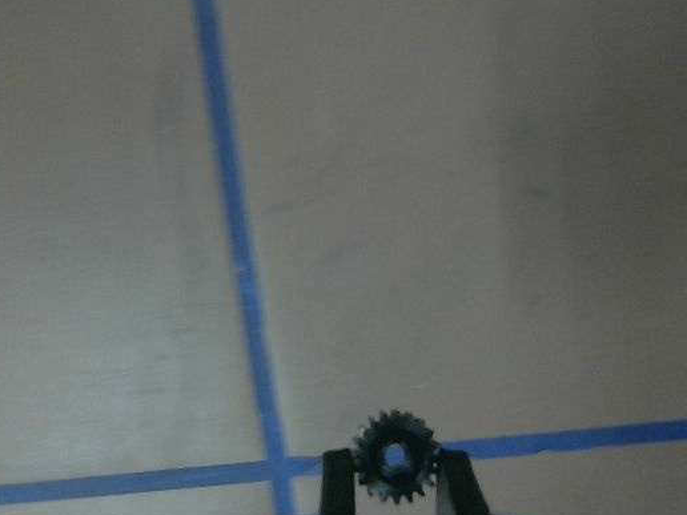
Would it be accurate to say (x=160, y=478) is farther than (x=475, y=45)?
Yes

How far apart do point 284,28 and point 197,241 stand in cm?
9.9

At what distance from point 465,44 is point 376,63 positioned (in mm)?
38

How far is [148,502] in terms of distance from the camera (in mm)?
290

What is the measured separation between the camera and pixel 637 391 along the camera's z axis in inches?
10.89

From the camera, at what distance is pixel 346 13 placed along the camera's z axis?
26.3 centimetres

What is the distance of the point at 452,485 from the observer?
0.137 metres

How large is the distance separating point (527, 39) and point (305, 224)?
123 millimetres

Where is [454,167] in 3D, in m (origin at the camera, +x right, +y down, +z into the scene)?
(0.048, -0.039, 0.269)

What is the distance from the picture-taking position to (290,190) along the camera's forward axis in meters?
0.272

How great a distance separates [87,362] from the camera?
11.16 inches

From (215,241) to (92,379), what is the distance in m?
0.086

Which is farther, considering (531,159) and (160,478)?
(160,478)

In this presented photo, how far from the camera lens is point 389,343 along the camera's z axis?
27.8 cm

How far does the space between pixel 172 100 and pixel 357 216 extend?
9.4 centimetres

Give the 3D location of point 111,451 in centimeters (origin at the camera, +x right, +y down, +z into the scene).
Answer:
(-10.8, 9.1, 28.8)

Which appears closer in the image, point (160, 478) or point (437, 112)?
point (437, 112)

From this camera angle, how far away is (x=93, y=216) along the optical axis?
10.87 inches

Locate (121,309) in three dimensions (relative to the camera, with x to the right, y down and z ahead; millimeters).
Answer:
(-100, 23, 280)

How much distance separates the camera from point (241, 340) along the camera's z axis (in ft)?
0.919

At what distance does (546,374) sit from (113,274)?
199 mm
